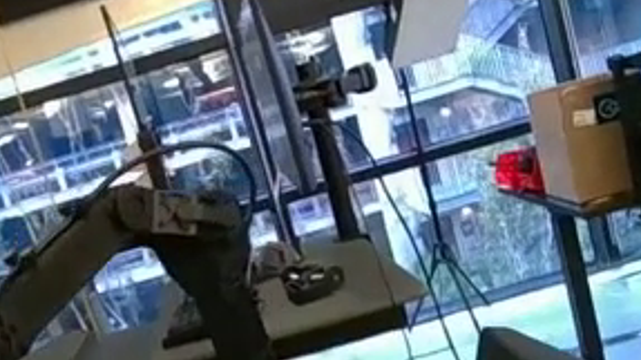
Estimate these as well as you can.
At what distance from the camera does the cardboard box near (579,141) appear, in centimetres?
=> 224.1 centimetres.
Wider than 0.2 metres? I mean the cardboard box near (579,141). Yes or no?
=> Yes.
